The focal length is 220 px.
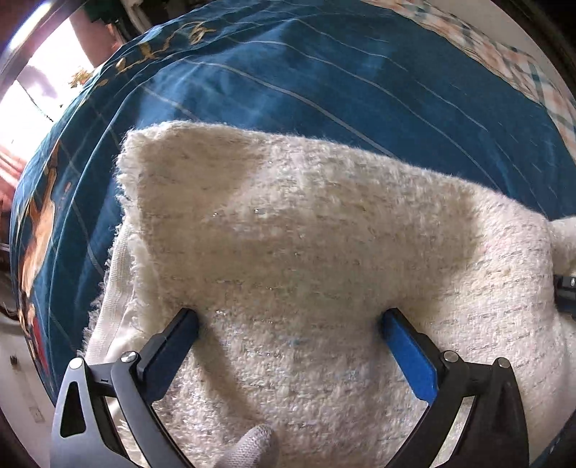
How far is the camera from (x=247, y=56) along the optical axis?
15.5cm

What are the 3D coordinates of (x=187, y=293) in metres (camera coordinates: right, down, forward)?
(-0.053, 0.026, 0.102)

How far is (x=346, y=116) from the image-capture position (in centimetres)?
12.6

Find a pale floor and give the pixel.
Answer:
(21, 377)

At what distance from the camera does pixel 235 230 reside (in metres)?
0.100

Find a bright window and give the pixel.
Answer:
[43,90]

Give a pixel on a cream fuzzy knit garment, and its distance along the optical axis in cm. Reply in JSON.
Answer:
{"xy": [306, 252], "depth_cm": 10.1}

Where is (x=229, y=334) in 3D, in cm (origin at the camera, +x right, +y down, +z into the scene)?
(-3.0, 4.5, 10.0)

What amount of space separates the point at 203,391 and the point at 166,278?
0.064 metres

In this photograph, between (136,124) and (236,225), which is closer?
(236,225)

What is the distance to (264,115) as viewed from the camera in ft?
0.426

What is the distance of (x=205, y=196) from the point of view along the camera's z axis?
106 mm

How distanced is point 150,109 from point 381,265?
22.9cm

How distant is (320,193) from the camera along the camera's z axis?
101 millimetres

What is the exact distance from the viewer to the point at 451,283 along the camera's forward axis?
0.102 metres

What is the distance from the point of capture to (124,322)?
0.096m

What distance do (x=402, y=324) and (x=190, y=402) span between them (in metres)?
0.117

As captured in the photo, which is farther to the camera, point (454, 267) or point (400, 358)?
point (454, 267)

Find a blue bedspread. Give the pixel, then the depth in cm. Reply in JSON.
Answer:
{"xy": [288, 72], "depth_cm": 14.3}

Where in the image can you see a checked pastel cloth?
(522,68)

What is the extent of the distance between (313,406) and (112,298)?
0.131 m

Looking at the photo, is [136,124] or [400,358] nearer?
[400,358]
